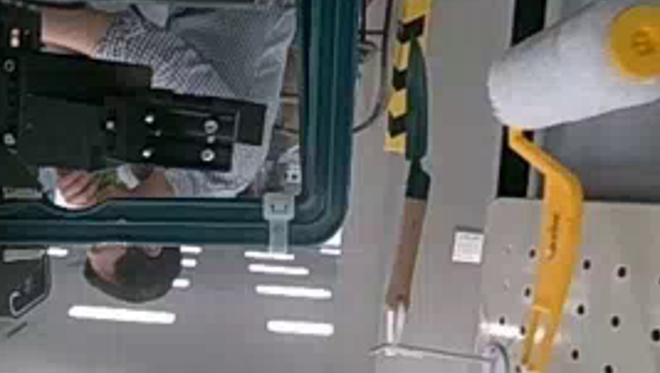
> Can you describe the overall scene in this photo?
The view appears rotated, with a paint roller and a tool with a dark green blade and brown handle hanging near a perforated metal panel. On the left, a person in a patterned shirt is partly hidden behind black equipment and a dark green frame. Bright strip lights shine on the ceiling toward the bottom of the image.
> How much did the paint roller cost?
I can't tell its price from the photo.
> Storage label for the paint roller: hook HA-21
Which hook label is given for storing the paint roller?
Hook HA-21
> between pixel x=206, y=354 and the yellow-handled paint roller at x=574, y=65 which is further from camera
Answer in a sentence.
In terms of distance to the camera, between pixel x=206, y=354 and the yellow-handled paint roller at x=574, y=65 the larger belongs to pixel x=206, y=354.
